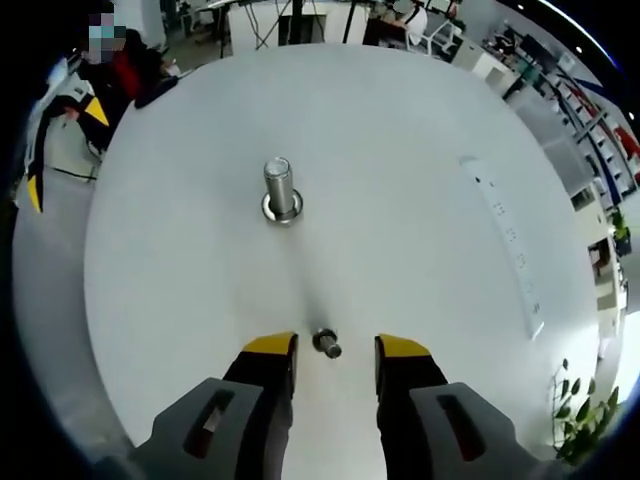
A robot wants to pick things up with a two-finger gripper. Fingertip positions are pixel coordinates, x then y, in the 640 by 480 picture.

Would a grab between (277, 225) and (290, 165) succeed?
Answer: Yes

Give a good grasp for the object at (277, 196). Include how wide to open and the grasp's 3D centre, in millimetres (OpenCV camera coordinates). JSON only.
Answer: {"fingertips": [[255, 196], [306, 186]], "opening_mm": 41, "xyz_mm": [-36, -41, 158]}

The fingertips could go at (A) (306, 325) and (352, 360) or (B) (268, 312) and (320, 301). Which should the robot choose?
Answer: A

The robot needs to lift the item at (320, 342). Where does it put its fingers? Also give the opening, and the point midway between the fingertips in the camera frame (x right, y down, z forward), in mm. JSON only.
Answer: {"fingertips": [[310, 356], [345, 330]], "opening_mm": 35, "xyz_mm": [0, 79, 155]}

